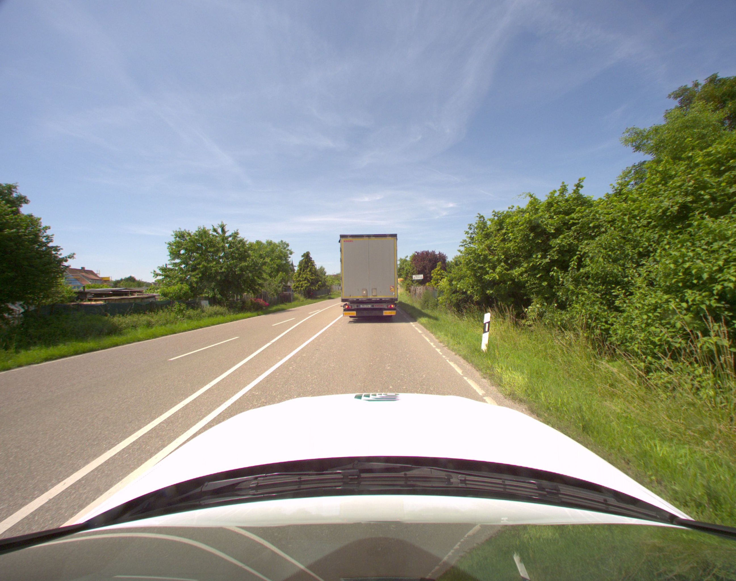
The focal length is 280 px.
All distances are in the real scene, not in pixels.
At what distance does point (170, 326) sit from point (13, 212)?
243 inches

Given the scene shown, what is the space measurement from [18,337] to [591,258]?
1599 centimetres

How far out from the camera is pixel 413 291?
2851cm

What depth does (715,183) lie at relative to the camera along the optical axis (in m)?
5.12

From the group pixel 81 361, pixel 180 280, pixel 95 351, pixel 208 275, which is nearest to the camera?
pixel 81 361

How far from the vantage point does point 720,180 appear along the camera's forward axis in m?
5.03

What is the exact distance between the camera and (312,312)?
62.3 ft

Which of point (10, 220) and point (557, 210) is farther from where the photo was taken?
point (10, 220)

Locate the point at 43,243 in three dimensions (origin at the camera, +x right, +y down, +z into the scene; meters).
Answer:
(-11.75, -1.58, 9.82)

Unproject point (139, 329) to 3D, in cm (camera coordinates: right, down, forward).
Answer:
(-984, 168, 1161)

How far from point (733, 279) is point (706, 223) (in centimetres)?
178

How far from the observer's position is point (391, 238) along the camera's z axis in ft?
40.0

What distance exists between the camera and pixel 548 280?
25.2 feet

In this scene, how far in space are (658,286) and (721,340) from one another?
123 centimetres

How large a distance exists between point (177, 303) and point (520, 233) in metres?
16.7

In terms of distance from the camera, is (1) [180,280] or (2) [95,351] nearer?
(2) [95,351]

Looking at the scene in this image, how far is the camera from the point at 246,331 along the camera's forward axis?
10645 millimetres

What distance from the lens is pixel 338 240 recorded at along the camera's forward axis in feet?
40.0

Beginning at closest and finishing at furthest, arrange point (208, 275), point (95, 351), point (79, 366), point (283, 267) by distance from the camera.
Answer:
1. point (79, 366)
2. point (95, 351)
3. point (208, 275)
4. point (283, 267)

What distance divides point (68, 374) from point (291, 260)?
60.7m

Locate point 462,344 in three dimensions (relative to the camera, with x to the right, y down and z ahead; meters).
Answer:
(2.27, 1.39, 7.00)

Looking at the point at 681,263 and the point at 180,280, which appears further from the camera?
the point at 180,280

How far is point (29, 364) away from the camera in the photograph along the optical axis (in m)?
6.78
